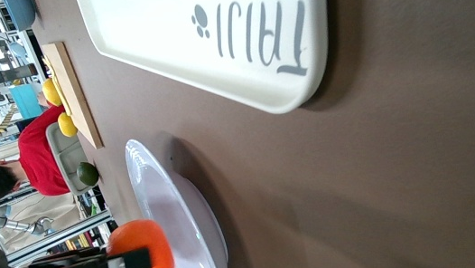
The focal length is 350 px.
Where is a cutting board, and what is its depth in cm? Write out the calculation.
Position in the image: (54, 52)
Edge pixels: (52, 43), (93, 146)
Apparent size = sqrt((93 - 52)**2 + (146 - 43)**2) = 111 px
Actual size ~ 24.0 cm
Depth = focal length * actual size / apparent size = 350 * 24.0 / 111 = 75.7 cm
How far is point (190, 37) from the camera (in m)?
0.227
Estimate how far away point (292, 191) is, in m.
0.204
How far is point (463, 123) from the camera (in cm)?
10.7
